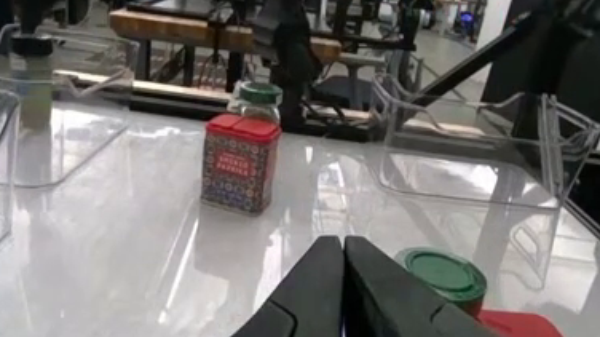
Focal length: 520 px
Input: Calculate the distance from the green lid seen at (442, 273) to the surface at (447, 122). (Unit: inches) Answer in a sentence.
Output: That's roughly 23.1 inches.
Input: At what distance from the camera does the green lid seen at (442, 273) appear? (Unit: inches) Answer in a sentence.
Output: Its depth is about 9.4 inches.
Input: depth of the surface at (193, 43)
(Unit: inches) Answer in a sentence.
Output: I'd say 70.2 inches.
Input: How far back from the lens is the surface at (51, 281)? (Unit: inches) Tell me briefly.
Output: About 14.2 inches from the camera.
